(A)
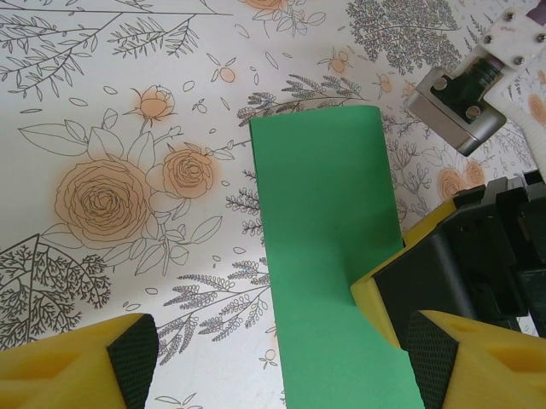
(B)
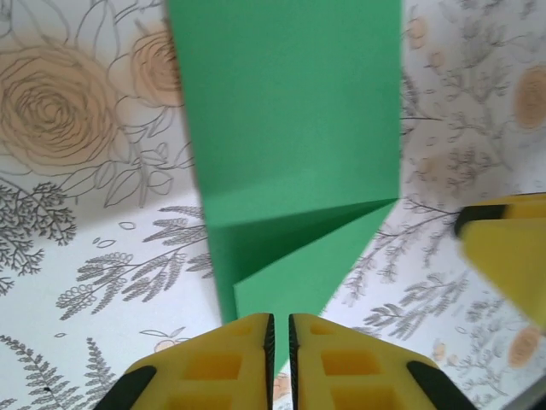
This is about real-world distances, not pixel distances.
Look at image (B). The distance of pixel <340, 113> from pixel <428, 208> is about 8.3 cm.
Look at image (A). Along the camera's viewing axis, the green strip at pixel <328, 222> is 19.8 cm out.
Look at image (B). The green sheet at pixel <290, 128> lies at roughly 14.6 cm from the camera.
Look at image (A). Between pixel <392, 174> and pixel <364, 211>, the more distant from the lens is pixel <392, 174>.
